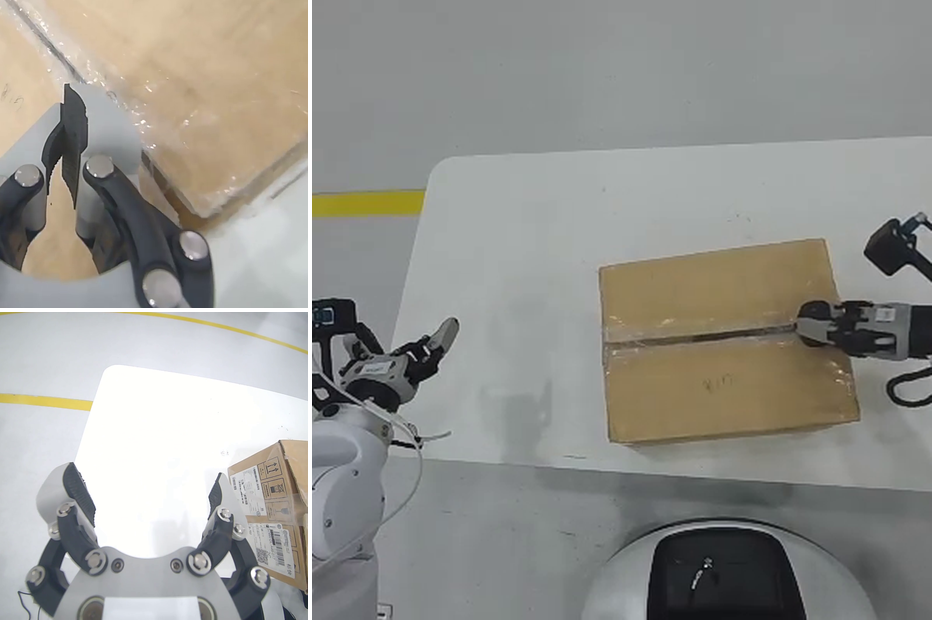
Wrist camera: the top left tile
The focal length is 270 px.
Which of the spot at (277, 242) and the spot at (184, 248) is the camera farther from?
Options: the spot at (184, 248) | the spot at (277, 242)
the spot at (277, 242)

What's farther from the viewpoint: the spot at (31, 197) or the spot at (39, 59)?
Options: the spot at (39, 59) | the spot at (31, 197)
the spot at (39, 59)

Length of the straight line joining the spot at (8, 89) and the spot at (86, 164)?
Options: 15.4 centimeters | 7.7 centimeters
15.4 centimeters

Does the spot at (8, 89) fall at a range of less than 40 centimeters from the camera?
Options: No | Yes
Yes

